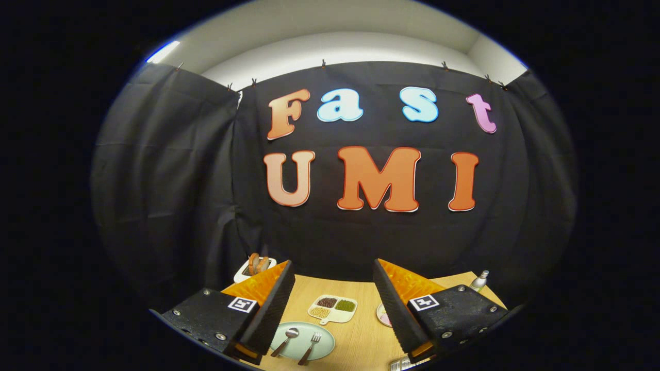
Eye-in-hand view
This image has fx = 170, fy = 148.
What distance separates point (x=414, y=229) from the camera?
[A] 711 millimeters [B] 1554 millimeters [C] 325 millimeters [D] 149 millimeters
A
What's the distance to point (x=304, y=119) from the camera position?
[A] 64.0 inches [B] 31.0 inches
B
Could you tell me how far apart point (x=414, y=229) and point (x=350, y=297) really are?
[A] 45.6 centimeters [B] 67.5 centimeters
A
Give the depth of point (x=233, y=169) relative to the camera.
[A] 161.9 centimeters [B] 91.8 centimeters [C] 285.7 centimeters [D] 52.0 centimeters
B
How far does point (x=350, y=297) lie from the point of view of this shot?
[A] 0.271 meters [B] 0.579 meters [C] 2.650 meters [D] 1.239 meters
B
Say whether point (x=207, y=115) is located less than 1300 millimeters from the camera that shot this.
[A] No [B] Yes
B
